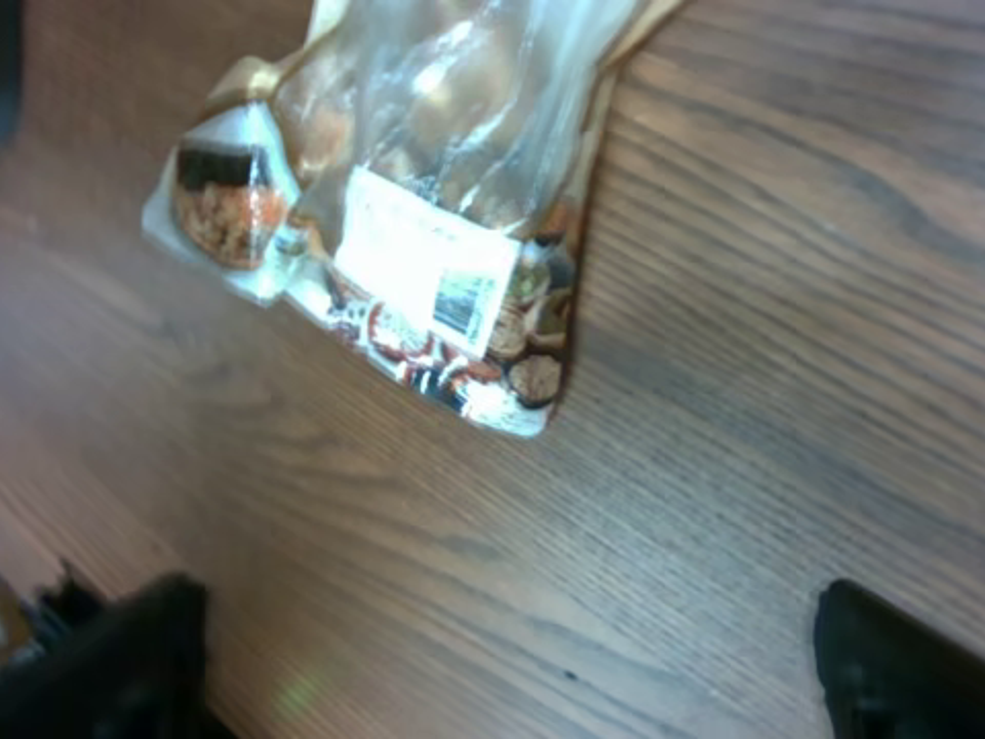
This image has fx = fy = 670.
(1) If the end effector wanted to touch the bag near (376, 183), how should it shift along each of its own axes? I need it in inches. Leave out the unit. Positive means left and down and forward.
Solution: [1.6, -1.7, 4.0]
(2) Are my fingertips within 2 in of the printed label? Return a boolean.
Solution: False
